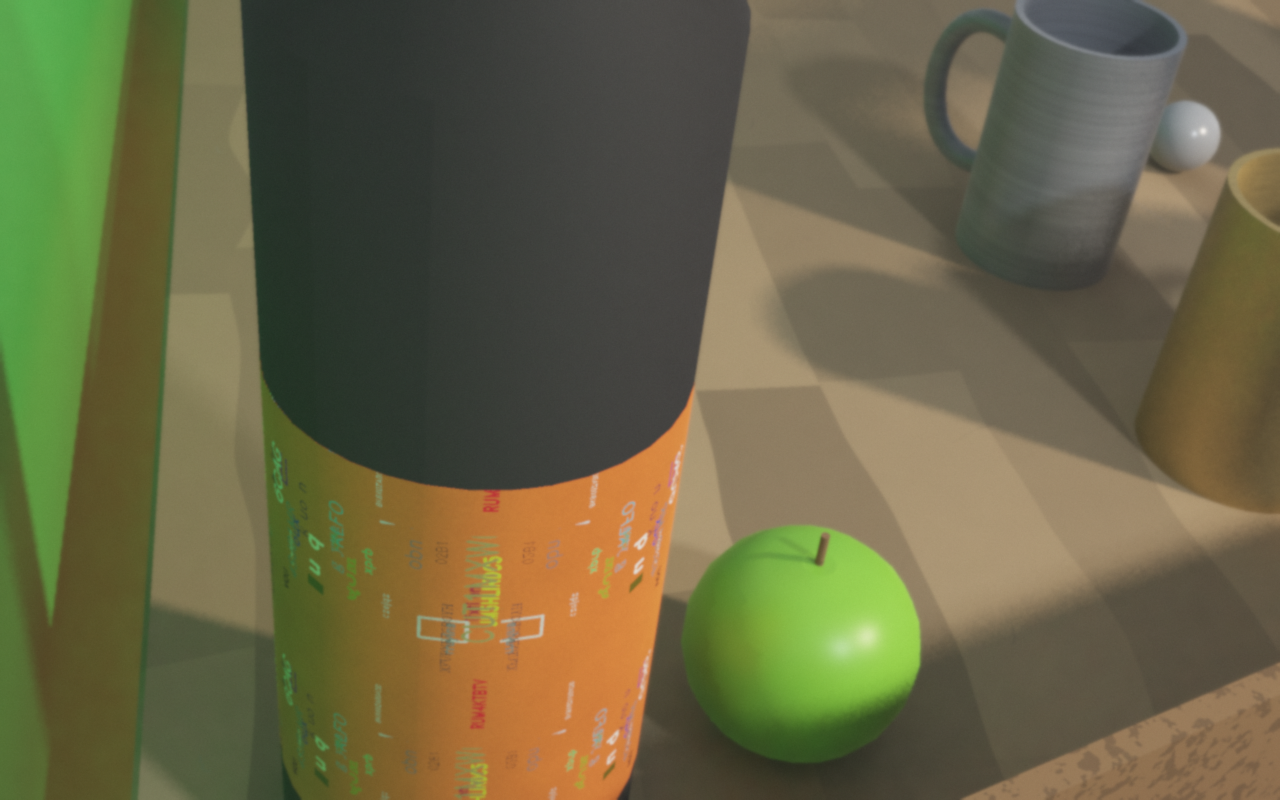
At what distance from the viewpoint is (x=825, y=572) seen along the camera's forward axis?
0.416m

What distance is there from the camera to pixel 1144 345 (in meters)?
0.629

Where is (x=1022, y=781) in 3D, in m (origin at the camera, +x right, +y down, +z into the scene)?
(0.071, 0.071, 0.291)

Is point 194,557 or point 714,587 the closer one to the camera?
point 714,587

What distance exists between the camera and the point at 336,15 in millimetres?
241

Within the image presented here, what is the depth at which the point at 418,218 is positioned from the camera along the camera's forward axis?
252mm

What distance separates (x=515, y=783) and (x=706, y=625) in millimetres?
94

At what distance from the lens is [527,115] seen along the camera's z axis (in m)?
0.240

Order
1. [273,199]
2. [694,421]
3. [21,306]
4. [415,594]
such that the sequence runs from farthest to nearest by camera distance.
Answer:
[694,421] → [21,306] → [415,594] → [273,199]

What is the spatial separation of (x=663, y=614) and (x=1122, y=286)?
289mm

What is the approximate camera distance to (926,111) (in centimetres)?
68.5

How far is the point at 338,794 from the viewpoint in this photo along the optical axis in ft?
1.152

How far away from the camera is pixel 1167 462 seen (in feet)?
1.843

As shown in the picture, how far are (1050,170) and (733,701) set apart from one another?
0.990 ft

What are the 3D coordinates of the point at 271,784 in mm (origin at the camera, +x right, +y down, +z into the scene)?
(-98, 102, 418)

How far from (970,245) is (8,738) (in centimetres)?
42.6

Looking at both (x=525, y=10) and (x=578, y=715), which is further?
(x=578, y=715)
